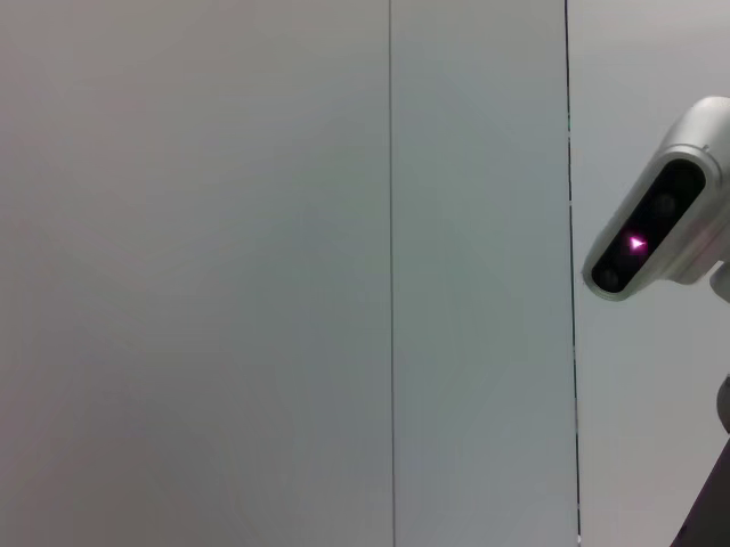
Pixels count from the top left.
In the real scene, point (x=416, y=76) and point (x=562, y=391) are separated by 443 millimetres, point to point.
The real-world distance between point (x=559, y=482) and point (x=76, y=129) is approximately 693 millimetres.
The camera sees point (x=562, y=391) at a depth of 848 millimetres.
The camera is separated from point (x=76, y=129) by 364 millimetres.
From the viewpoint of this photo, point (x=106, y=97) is 377 millimetres away.
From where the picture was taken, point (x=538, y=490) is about 794 millimetres away.
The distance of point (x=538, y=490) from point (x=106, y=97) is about 636 millimetres.
